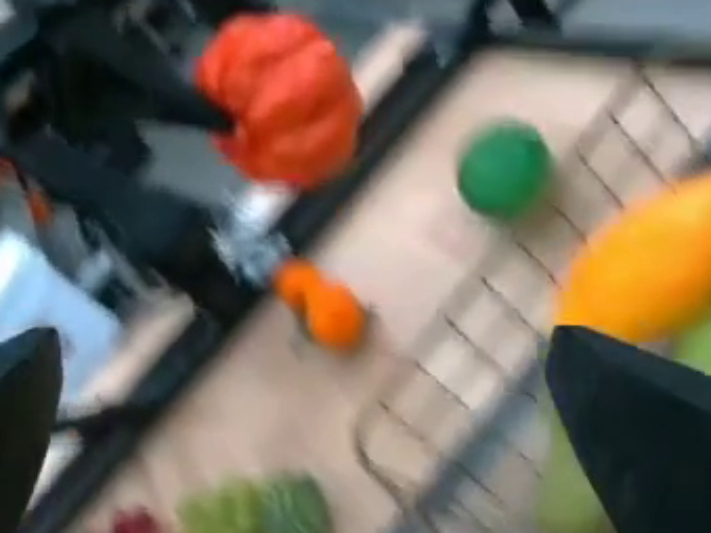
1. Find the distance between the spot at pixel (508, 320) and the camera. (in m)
0.508
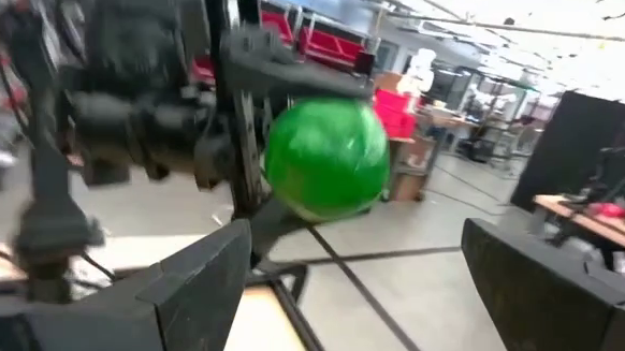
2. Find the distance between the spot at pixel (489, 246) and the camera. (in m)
0.090
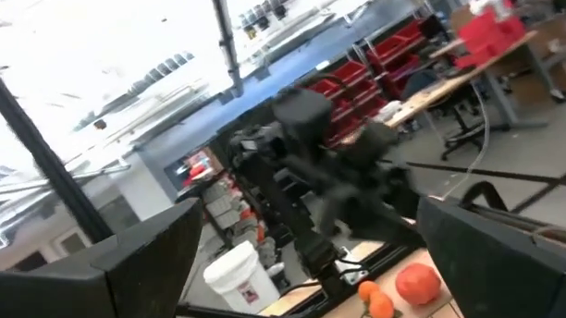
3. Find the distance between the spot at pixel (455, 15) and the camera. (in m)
3.144
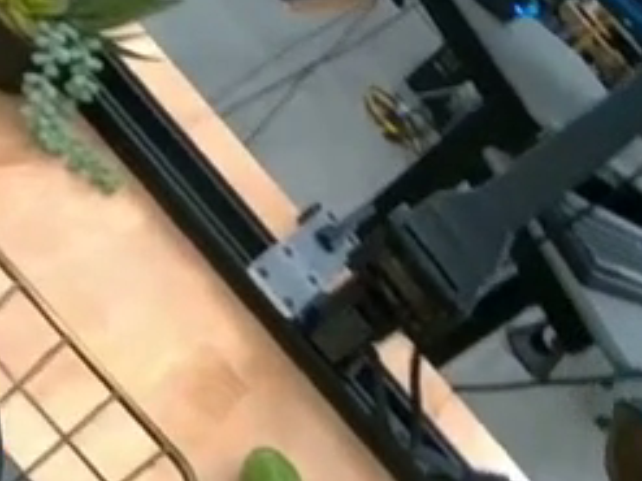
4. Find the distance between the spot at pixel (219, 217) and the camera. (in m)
0.673
